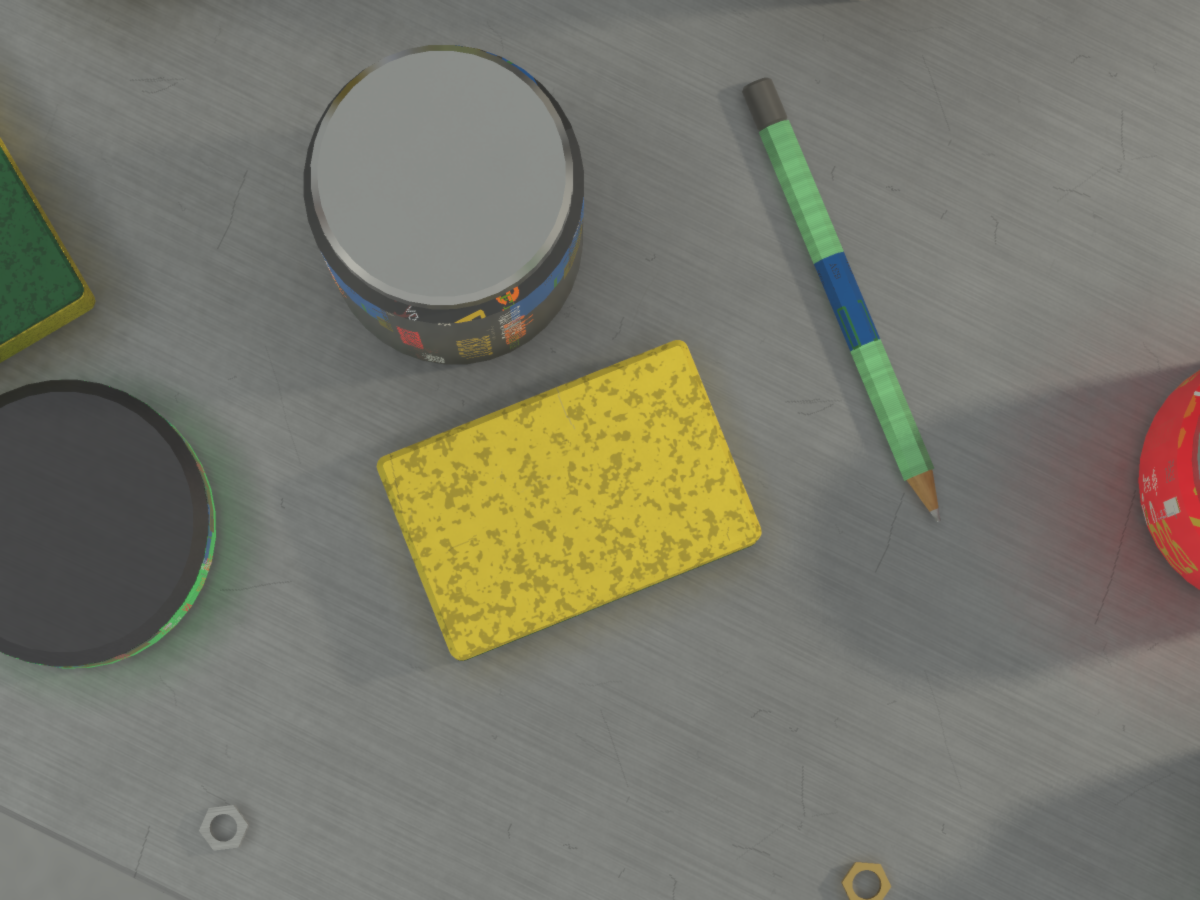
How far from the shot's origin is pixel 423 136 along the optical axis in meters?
1.122

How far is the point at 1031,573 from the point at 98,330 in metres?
0.293

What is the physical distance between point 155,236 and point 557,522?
15.4cm

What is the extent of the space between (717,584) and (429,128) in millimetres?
203

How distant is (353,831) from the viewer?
125.1cm

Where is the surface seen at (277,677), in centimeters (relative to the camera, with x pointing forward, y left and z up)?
(125.4, 9.7, -6.9)

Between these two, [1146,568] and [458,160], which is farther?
[1146,568]

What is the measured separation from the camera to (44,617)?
4.003ft

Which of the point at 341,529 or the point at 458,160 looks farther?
the point at 341,529

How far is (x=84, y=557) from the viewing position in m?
1.222

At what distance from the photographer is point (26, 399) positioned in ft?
4.019

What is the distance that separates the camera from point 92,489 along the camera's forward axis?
122.3 cm

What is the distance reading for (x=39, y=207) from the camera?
1.248m

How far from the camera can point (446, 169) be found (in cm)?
112.1

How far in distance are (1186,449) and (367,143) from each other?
0.249 m

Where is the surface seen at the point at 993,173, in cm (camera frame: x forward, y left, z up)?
(126.8, -12.0, 8.4)

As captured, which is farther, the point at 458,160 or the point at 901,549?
the point at 901,549
